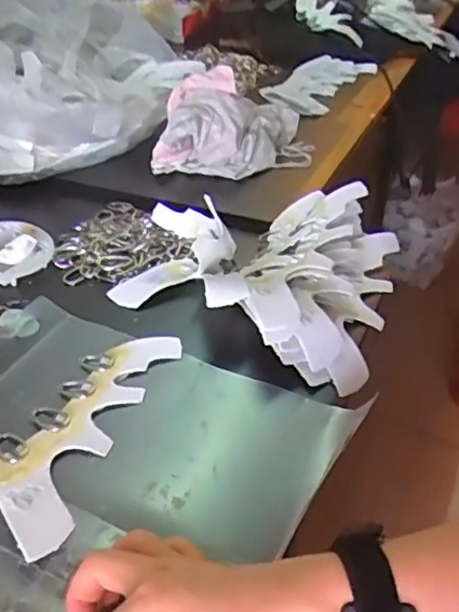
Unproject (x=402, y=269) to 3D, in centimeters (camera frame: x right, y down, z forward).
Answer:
(53.0, -11.1, 195.1)

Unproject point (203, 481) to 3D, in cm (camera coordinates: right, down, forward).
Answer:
(-1.8, 12.0, 41.8)

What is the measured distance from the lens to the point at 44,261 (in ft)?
2.089

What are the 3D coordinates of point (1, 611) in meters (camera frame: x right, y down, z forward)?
(-0.131, 0.175, 0.343)

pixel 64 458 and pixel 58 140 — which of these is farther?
pixel 58 140

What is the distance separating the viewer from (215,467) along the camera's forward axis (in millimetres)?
428

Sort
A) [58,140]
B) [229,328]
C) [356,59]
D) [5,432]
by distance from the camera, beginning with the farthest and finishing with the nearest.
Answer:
[356,59] → [58,140] → [229,328] → [5,432]

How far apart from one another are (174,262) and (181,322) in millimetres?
77

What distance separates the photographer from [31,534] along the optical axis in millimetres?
375

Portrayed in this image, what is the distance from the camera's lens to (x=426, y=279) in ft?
6.598

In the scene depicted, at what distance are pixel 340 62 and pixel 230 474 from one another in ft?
3.096

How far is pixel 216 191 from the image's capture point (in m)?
0.773

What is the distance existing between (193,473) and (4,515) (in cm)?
12.6

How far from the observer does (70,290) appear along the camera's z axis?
0.603 meters

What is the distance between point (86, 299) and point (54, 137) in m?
0.248

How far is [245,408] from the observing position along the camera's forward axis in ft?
1.541

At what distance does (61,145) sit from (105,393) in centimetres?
38.2

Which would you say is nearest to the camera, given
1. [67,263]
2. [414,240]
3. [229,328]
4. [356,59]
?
[229,328]

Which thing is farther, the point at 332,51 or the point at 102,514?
the point at 332,51

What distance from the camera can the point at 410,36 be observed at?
1.275m

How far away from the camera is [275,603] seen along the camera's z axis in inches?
11.16

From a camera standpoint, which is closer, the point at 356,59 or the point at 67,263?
the point at 67,263

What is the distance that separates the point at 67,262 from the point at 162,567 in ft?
1.256
